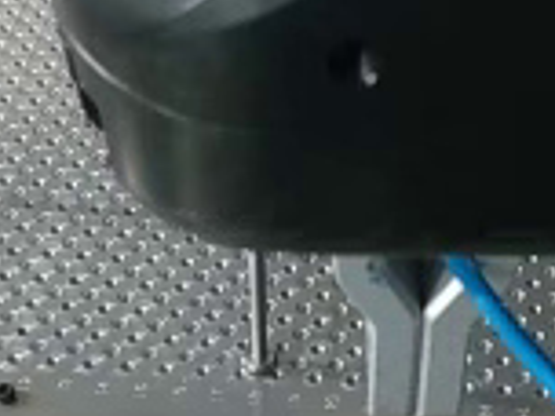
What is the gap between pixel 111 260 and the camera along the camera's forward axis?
64.7cm

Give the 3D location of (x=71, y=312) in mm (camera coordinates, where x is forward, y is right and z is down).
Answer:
(616, -114, 58)

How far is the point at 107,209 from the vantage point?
2.227 ft

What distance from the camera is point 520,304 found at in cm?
61.6

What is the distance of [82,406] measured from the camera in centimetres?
56.6

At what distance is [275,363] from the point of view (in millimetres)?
587

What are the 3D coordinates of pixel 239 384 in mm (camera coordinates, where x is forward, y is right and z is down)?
(576, -20, 92)

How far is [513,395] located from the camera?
0.57 m

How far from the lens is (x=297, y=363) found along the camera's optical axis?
0.59m

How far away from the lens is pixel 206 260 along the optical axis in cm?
64.6

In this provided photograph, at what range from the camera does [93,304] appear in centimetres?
62.0

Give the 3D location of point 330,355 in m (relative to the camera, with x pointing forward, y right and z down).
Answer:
(0.591, 0.028, 0.079)
